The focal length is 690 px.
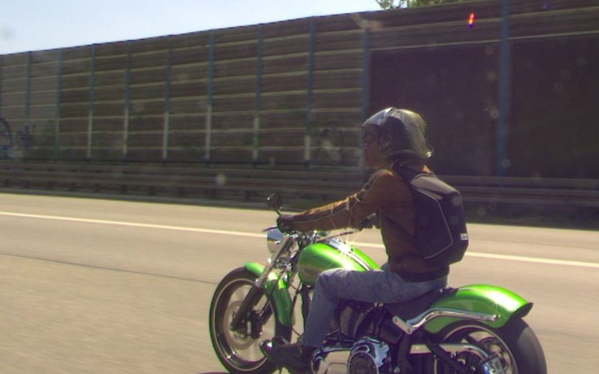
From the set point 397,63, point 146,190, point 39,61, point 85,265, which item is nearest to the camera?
point 85,265

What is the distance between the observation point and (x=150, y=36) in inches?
942

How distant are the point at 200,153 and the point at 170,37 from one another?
3939mm

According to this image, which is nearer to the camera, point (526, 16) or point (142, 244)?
point (142, 244)

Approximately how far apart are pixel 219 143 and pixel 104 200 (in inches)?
138

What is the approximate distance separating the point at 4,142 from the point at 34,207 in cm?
1268

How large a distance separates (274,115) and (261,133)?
722 mm

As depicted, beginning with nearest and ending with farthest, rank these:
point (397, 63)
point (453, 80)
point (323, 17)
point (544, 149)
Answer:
point (544, 149) < point (453, 80) < point (397, 63) < point (323, 17)

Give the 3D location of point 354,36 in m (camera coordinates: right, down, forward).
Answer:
(1.47, -3.88, 18.40)

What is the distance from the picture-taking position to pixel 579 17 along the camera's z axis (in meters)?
14.2

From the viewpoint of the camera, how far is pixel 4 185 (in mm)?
26858

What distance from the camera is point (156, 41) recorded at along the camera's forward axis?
2391 cm

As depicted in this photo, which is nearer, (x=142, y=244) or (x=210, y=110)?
(x=142, y=244)

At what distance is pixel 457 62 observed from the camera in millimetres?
16187

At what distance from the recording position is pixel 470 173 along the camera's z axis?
3.41 metres

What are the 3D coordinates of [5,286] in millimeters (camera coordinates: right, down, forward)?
(-3045, 991, 8208)

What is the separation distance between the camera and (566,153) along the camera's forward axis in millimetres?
14416

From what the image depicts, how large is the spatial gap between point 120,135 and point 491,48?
14.1m

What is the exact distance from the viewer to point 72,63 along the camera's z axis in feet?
88.5

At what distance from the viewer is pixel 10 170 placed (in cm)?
2662

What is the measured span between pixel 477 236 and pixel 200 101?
64.6 ft

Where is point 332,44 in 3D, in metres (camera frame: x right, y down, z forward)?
(0.92, -3.72, 18.88)

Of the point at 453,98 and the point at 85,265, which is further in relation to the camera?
the point at 453,98
